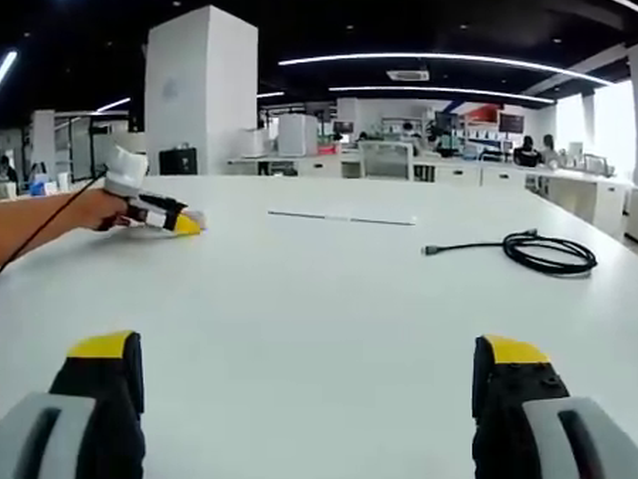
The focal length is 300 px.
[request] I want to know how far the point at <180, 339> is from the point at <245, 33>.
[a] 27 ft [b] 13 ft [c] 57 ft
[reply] [b] 13 ft
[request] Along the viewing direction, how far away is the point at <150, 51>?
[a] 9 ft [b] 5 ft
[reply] [a] 9 ft
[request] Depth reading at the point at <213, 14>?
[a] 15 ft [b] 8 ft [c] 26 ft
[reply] [b] 8 ft
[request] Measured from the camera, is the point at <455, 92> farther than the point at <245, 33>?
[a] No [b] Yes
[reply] [b] Yes
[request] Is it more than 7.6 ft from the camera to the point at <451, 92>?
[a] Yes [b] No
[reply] [a] Yes
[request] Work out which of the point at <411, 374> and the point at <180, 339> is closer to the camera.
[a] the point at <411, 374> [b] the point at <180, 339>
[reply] [a] the point at <411, 374>
